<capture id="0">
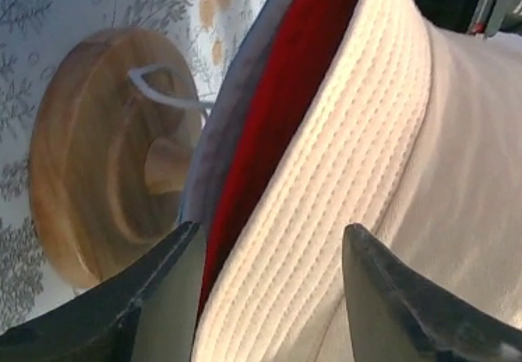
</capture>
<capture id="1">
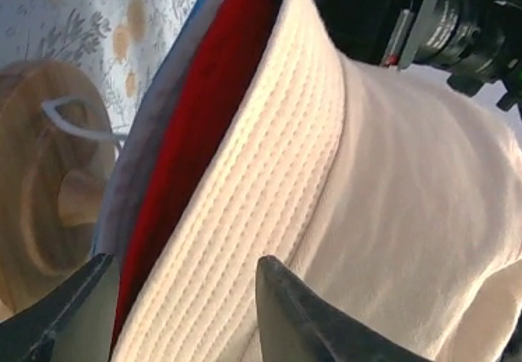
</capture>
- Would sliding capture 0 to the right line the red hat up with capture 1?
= no
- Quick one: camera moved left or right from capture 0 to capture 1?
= right
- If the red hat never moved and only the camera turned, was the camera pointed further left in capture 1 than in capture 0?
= no
